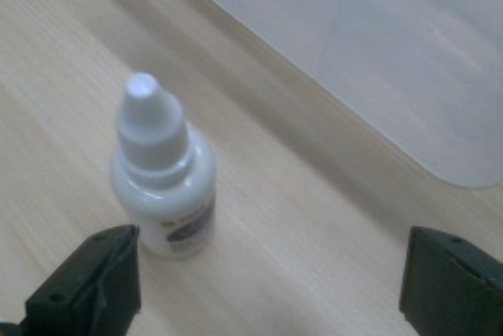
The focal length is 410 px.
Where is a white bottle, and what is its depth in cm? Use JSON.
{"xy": [164, 158], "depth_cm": 9.7}
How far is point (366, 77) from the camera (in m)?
0.190
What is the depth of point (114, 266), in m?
0.080
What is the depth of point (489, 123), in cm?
18.3
